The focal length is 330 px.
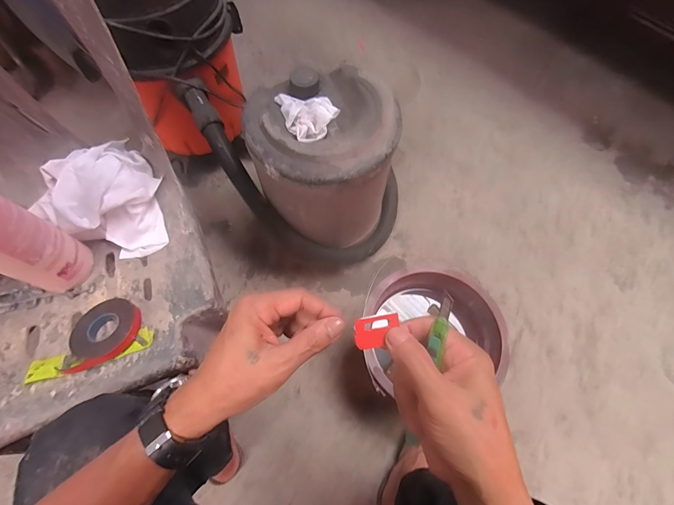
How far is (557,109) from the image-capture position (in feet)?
3.567

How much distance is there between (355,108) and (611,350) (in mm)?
839

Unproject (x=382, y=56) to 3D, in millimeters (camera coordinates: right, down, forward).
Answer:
(166, -711, 1180)

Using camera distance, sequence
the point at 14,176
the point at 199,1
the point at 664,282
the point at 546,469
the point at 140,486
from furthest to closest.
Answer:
the point at 664,282 → the point at 546,469 → the point at 199,1 → the point at 14,176 → the point at 140,486

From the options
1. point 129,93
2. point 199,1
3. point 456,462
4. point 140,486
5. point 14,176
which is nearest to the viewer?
point 456,462

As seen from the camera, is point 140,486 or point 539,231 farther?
point 539,231

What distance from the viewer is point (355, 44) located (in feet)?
3.942

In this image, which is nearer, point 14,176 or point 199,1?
point 14,176

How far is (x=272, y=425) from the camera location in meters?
0.734

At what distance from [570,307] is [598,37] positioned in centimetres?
103.2

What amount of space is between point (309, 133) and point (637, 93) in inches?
48.46

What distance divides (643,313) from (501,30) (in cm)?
109.2

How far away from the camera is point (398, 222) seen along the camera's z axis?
0.936 m

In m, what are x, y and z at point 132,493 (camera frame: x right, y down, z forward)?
(-0.154, 0.181, 0.244)

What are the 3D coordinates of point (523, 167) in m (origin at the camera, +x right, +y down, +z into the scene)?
(0.579, -0.264, 1.009)

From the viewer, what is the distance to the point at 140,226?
0.480m

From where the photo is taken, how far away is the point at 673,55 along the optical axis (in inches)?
42.13

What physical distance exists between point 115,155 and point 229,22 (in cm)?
43.1

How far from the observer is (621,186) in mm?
978

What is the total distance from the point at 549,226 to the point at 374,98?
0.663 m

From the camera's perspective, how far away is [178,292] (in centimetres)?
44.2

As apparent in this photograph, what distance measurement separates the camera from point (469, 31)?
1.237 metres

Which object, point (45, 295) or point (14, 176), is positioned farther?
point (14, 176)
